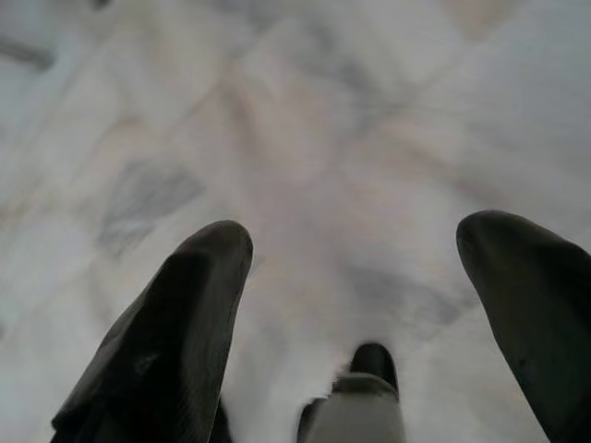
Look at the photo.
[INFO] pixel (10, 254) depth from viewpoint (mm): 854
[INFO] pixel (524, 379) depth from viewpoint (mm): 88
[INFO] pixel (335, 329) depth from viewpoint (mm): 628
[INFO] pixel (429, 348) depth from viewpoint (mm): 586
